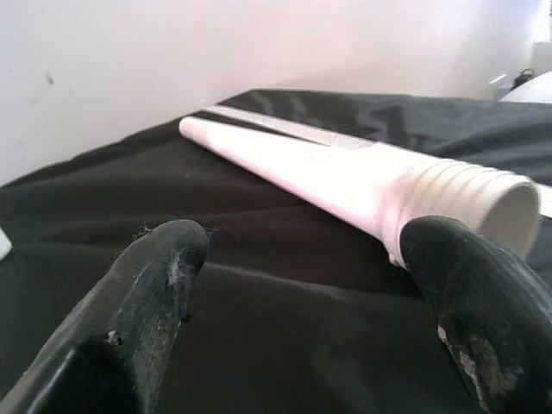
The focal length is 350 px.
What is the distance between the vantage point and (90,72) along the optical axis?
458 millimetres

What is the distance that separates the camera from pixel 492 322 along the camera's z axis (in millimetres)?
66

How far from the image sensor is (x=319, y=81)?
0.611 m

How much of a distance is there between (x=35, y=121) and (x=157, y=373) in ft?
1.596

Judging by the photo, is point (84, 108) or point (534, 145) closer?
point (534, 145)

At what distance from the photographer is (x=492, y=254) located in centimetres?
6.9

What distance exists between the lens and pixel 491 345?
6.7 centimetres

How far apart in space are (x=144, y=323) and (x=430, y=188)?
121 mm

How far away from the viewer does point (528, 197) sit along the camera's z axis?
137 millimetres

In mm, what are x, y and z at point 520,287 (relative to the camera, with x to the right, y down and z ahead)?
(43, 15, 62)

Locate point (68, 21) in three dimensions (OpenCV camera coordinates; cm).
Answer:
(-25.9, -22.5, 43.6)

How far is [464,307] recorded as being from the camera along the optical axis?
2.92 inches

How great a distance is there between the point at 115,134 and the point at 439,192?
45.9 cm

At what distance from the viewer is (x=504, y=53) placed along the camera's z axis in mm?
825

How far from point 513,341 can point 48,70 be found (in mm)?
534

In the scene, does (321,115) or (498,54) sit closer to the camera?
(321,115)

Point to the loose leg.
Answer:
(361, 185)

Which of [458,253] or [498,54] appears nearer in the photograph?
[458,253]
